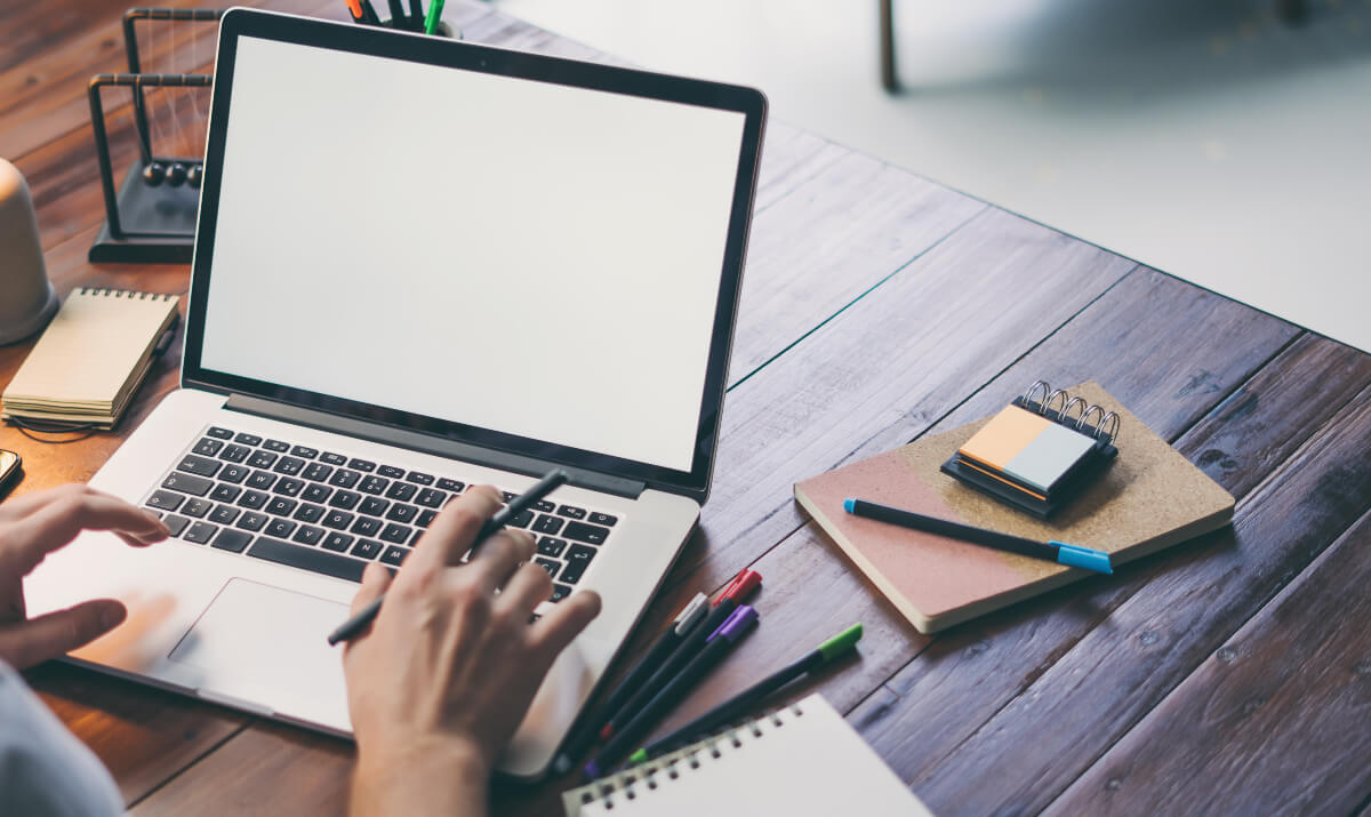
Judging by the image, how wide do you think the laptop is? approximately 33.0cm
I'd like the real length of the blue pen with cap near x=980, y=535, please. approximately 14.5cm
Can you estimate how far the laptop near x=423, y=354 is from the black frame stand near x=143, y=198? approximately 35.2cm
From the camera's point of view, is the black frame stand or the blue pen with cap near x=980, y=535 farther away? the black frame stand
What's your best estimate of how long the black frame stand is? approximately 17.4cm
